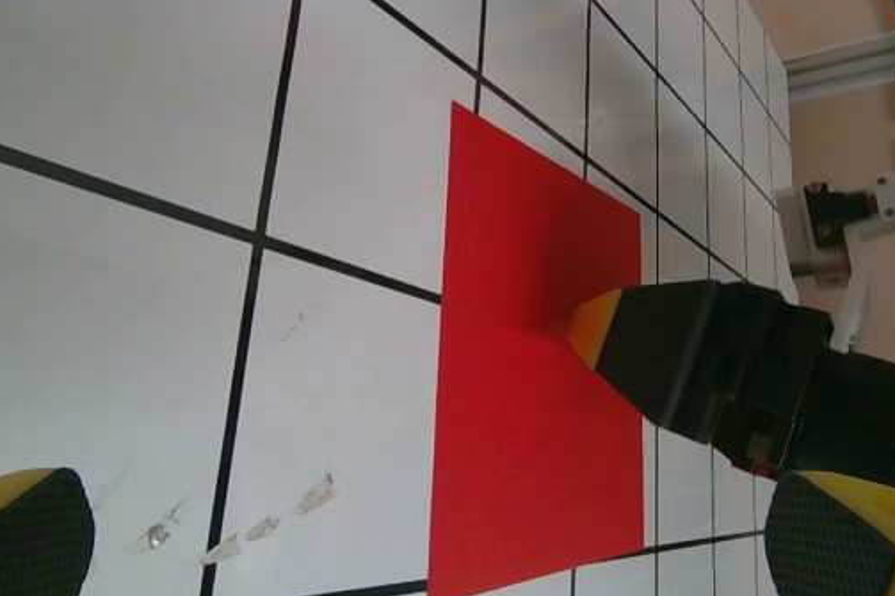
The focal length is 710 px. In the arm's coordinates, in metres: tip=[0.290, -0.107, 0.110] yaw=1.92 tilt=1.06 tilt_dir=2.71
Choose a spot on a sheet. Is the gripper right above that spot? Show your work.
Sheet: pixel (529, 402)
Spot straight below the gripper: (69, 457)
Offset right in the image: about 0.198 m
Offset up in the image: about 0.010 m
Image right, in the arm's axes = (cos(yaw), sin(yaw)) = (cos(1.92), sin(1.92)) = (-0.342, 0.940)
Image up, in the arm's axes = (-sin(yaw), cos(yaw)) = (-0.940, -0.342)
Move = offset right * image right + offset up * image up = 0.198 * (-0.342, 0.940) + 0.010 * (-0.940, -0.342) = (-0.077, 0.183) m
Goal = tip + move = (0.290, -0.107) + (-0.077, 0.183) = (0.213, 0.076) m
Length of the move = sqrt((-0.077)^2 + 0.183^2) = 0.199 m
Lined up (within 0.02 m)? 0.199 >= 0.02, so no
